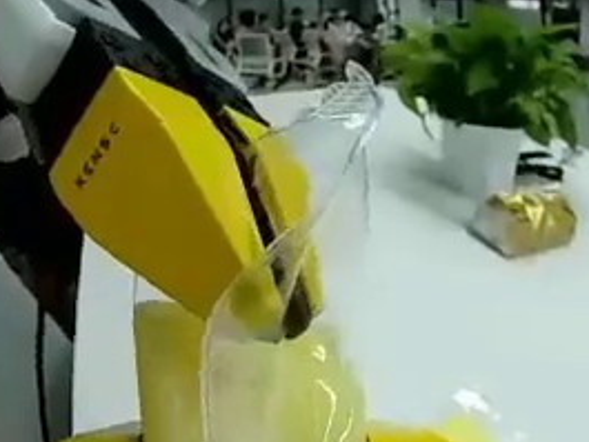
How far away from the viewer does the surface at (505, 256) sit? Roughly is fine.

59 centimeters

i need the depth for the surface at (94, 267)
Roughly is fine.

60 centimeters

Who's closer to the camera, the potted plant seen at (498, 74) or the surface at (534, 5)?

The potted plant seen at (498, 74)

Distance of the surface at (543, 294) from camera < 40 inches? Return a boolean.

True

